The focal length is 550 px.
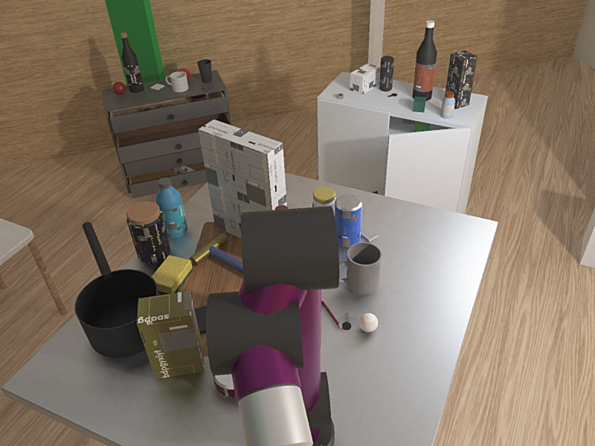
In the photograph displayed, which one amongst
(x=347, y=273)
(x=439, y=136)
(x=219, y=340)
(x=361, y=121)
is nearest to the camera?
(x=219, y=340)

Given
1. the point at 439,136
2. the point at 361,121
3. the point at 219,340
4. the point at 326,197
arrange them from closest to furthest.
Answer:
the point at 219,340
the point at 326,197
the point at 439,136
the point at 361,121

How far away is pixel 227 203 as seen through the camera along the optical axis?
54.22 inches

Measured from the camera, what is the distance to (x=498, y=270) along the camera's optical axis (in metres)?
2.52

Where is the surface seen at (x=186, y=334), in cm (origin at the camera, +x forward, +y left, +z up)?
(103.9, 20.9, -20.9)

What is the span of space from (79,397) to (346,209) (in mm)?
696

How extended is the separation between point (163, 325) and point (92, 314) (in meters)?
0.29

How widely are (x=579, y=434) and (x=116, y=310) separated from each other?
160.8cm

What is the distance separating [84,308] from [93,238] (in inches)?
6.75

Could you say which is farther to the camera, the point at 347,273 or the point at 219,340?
the point at 347,273

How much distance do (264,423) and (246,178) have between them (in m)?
0.81

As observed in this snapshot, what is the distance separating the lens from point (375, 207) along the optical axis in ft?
4.94

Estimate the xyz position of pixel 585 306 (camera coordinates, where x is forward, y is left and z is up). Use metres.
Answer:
(2.333, -1.215, -0.353)

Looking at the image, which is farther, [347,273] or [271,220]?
[347,273]

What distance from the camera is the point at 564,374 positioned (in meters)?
2.08

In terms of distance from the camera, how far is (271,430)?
52.3cm

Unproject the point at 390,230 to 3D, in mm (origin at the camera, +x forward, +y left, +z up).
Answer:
(1432, -240, -18)

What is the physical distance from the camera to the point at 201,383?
3.591ft

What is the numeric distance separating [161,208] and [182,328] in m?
0.45

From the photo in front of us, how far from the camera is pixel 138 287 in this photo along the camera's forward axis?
1.25 metres

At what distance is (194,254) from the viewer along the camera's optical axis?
1351mm

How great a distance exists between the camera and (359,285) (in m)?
1.25

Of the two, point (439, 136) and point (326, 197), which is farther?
point (439, 136)
